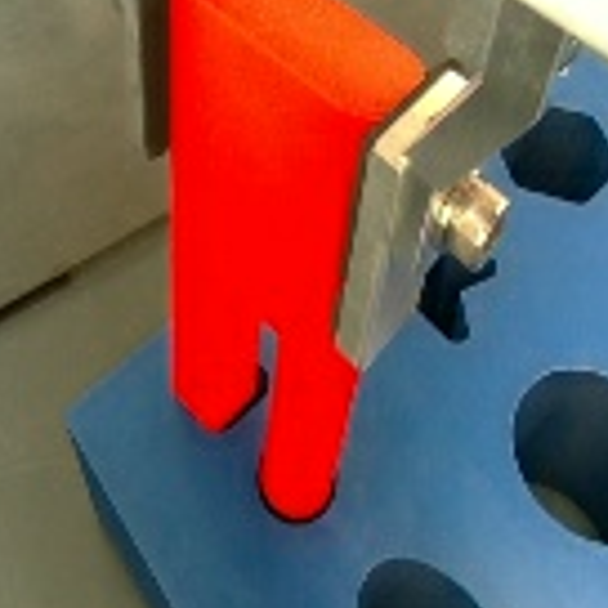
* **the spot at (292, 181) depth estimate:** 134 mm
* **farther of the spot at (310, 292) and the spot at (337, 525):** The spot at (337, 525)
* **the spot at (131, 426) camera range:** 203 mm
